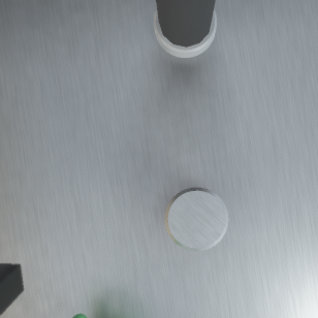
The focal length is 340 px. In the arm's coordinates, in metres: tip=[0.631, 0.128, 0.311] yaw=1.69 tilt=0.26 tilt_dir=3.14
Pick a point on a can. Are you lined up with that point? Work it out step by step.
Can: pixel (196, 219)
Spot straight below the gripper: (183, 221)
Gap right in the picture: about 0.015 m
Gap up in the picture: about 0.003 m
Picture right, in the arm's axes = (cos(yaw), sin(yaw)) = (cos(1.69), sin(1.69)) = (-0.119, 0.993)
Picture up, in the arm's axes = (-sin(yaw), cos(yaw)) = (-0.993, -0.119)
Move = gap right * picture right + gap up * picture up = 0.015 * (-0.119, 0.993) + 0.003 * (-0.993, -0.119) = (-0.005, 0.015) m
Target = tip + move = (0.631, 0.128) + (-0.005, 0.015) = (0.626, 0.143) m
Length of the move = sqrt((-0.005)^2 + 0.015^2) = 0.016 m
Lined up (within 0.02 m)? 0.016 < 0.02, so yes
